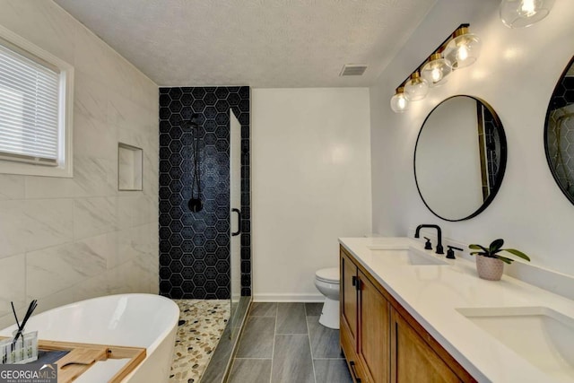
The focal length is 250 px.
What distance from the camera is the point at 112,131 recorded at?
220 cm

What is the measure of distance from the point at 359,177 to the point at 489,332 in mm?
2285

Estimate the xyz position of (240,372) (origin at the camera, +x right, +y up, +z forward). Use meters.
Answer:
(-0.33, -1.31, 1.81)

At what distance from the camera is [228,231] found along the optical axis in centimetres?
297

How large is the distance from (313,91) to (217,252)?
2.22 metres

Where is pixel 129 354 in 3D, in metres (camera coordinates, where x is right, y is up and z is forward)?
(-0.67, -0.69, 1.06)

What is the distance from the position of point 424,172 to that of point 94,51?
2703mm

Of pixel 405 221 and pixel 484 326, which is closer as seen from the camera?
pixel 484 326

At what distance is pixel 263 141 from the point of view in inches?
119

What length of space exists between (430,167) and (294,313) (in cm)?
198

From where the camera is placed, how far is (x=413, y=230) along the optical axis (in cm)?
201

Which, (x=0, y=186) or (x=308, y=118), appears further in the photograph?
(x=308, y=118)

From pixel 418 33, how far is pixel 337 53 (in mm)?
650

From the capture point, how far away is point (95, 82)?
2.00 meters

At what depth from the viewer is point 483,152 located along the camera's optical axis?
4.26ft

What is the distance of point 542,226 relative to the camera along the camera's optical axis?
1.00 metres

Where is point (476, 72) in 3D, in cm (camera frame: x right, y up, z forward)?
(101, 63, 134)

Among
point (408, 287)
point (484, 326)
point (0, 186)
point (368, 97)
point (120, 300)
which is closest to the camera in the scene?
point (484, 326)

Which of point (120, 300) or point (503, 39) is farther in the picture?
point (120, 300)

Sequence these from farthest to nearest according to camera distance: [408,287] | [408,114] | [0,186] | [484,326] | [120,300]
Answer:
[408,114], [120,300], [0,186], [408,287], [484,326]

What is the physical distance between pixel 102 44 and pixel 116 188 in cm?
120

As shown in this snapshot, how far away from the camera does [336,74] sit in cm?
267

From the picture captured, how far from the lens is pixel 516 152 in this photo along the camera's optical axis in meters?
1.12
